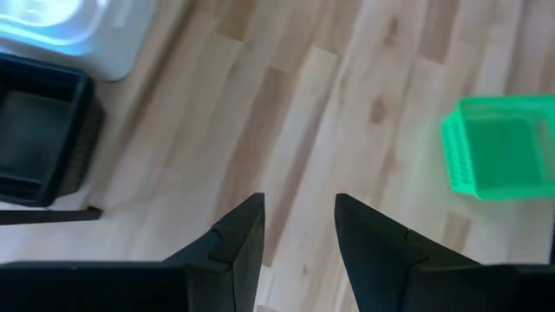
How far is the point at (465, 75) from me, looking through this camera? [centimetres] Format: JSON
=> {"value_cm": 38.2}
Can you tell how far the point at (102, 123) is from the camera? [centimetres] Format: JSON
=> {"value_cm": 29.1}
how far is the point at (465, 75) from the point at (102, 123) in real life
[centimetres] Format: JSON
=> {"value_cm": 45.6}
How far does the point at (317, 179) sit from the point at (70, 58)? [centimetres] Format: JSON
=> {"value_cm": 27.4}
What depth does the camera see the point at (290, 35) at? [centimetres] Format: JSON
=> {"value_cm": 37.4}
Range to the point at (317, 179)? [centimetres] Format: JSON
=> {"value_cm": 34.1}
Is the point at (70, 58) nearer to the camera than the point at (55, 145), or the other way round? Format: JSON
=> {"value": "point at (70, 58)"}
